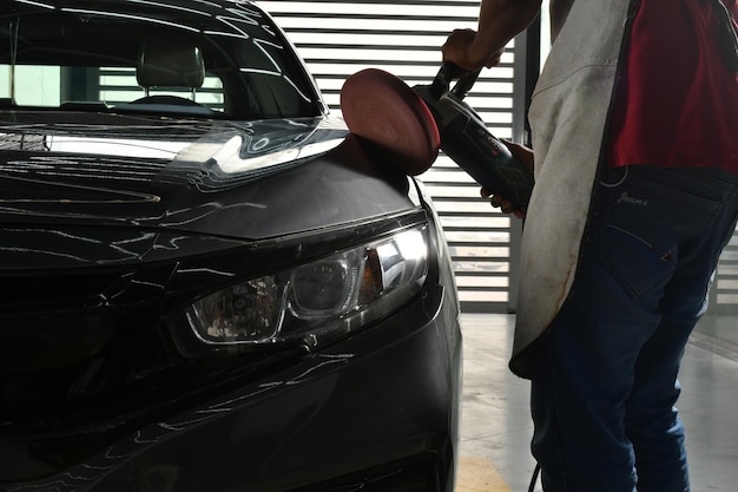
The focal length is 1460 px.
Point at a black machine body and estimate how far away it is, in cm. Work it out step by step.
Position in the image: (474, 138)
Edges: (433, 82), (525, 209)
Apparent span = sqrt((525 - 433)^2 + (209 - 82)^2) = 157 px
Physical span ≈ 35.7 cm
Depth = focal length * physical span / apparent span = 1460 * 35.7 / 157 = 332.0 cm
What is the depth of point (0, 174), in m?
2.494
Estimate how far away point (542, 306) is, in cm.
290.3
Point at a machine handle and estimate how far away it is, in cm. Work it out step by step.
Position in the image: (450, 76)
Edges: (430, 86), (478, 76)
Apparent span = sqrt((478 - 430)^2 + (86 - 76)^2) = 49 px
Physical span ≈ 10.7 cm
Depth = focal length * physical span / apparent span = 1460 * 10.7 / 49 = 318.8 cm
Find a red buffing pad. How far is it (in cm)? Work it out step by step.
Position in the image: (390, 119)
Edges: (350, 76), (433, 162)
Apparent span = sqrt((433 - 350)^2 + (162 - 76)^2) = 120 px
Physical span ≈ 23.2 cm
Depth = focal length * physical span / apparent span = 1460 * 23.2 / 120 = 282.3 cm
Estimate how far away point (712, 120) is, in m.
2.807
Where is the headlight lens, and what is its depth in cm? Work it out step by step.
Position in the image: (315, 295)
Edges: (195, 333), (426, 262)
Apparent span = sqrt((426 - 195)^2 + (333 - 262)^2) = 242 px
Physical span ≈ 41.4 cm
Depth = focal length * physical span / apparent span = 1460 * 41.4 / 242 = 249.8 cm
